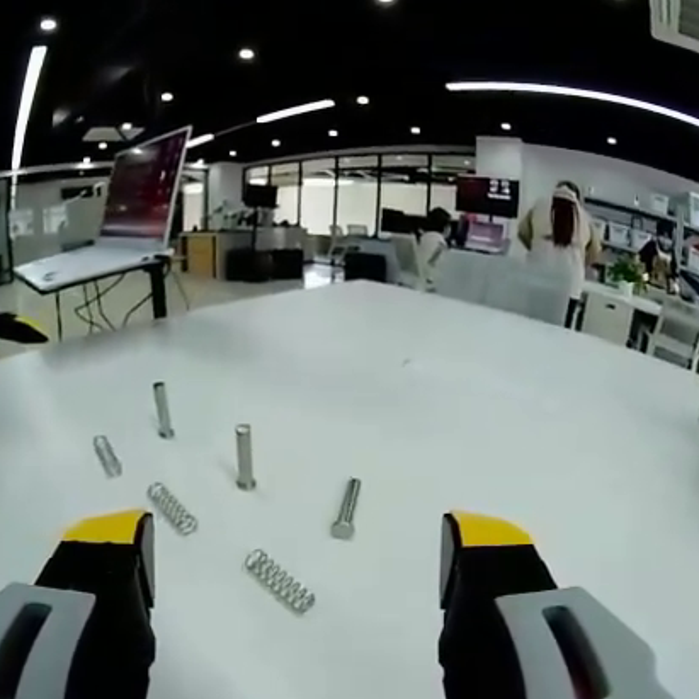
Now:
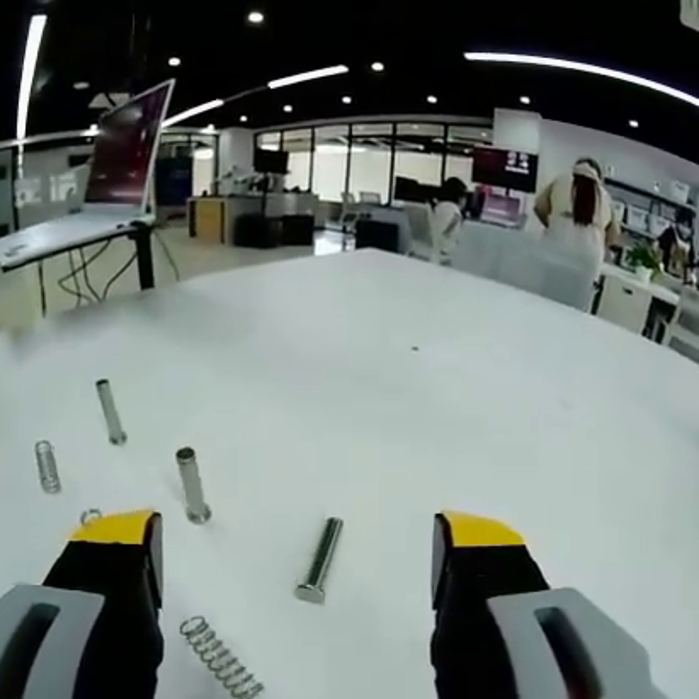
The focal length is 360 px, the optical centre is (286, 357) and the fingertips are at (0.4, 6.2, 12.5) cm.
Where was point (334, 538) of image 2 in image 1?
[355, 491]
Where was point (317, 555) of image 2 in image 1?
[344, 503]
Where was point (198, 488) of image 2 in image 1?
[249, 461]
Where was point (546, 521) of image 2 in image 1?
[538, 504]
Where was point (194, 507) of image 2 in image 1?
[244, 477]
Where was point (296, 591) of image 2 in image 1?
[332, 528]
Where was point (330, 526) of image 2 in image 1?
[352, 483]
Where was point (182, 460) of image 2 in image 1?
[239, 434]
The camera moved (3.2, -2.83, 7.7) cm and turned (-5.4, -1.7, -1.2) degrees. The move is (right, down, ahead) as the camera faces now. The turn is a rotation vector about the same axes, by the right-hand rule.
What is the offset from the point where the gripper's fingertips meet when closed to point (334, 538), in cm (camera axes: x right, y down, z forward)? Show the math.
Same point in image 1: (355, 491)
Lens distortion: too large to triangulate
Depth by eye ≈ 20.1 cm
Right of the camera ≈ 3.0 cm
Down from the camera ≈ 11.2 cm
From the fingertips = (right, down, depth) - fingertips = (3.0, 11.2, 20.1) - (0.4, 6.2, 12.5) = (2.6, 5.0, 7.6) cm
Would the fingertips close on that exact spot? no
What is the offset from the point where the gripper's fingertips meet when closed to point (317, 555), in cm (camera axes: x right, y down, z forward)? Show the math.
Same point in image 1: (344, 503)
Lens distortion: too large to triangulate
Depth by eye ≈ 19.0 cm
Right of the camera ≈ 1.8 cm
Down from the camera ≈ 11.8 cm
From the fingertips = (right, down, depth) - fingertips = (1.8, 11.8, 19.0) - (0.4, 6.2, 12.5) = (1.4, 5.6, 6.5) cm
Would the fingertips close on that exact spot? no
